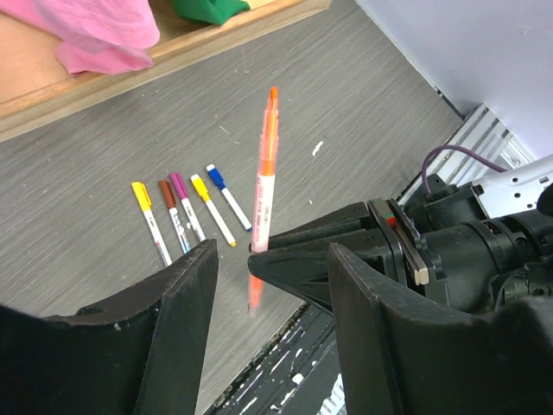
1. Distance of the spot at <324, 195> relative to the spot at <66, 290> (inches)? Round it.
15
2. If I'm looking through this camera, how far away is the spot at <324, 195> (inches)? Round it.
21
3. If I'm looking through this camera, how far away is the spot at <169, 35> (inches)? Round it.
20
4. what is distance of the spot at <367, 368> to the camera
Use inches. Round it.
3
5. Tell me the distance between the camera and the spot at <339, 69>. Use inches. Round it.
23
